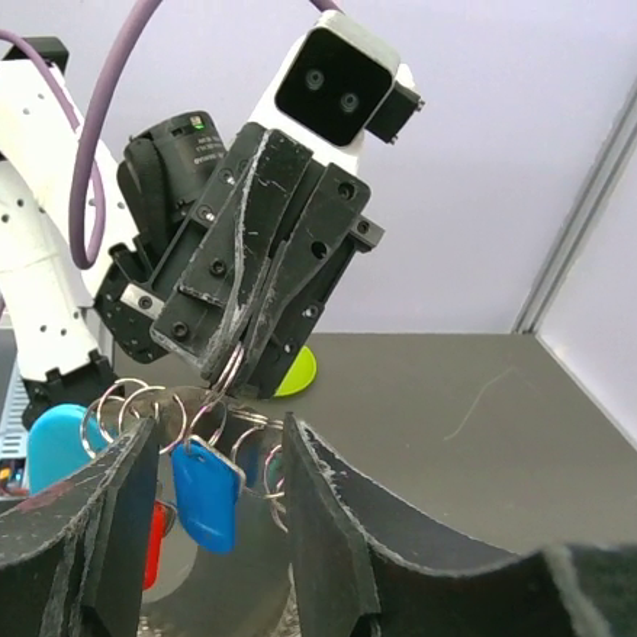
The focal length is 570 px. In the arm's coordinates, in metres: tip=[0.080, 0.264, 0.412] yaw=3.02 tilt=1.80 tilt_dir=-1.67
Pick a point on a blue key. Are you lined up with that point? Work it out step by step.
Blue key: at (208, 479)
Where the gripper would land if lowered straight down: (212, 478)
Error right in the image ≈ 0.000 m
Error up in the image ≈ 0.002 m
Image right, in the arm's axes = (cos(yaw), sin(yaw)) = (cos(3.02), sin(3.02)) = (-0.993, 0.121)
Image up, in the arm's axes = (-sin(yaw), cos(yaw)) = (-0.121, -0.993)
Move = error right × image right + error up × image up = 0.000 × (-0.993, 0.121) + 0.002 × (-0.121, -0.993) = (0.000, -0.002) m
New position = tip + move = (0.080, 0.264) + (0.000, -0.002) = (0.080, 0.262) m
Distance to move = √(0.000² + (-0.002)²) = 0.002 m
Lined up (within 0.02 m)? 0.002 < 0.02, so yes
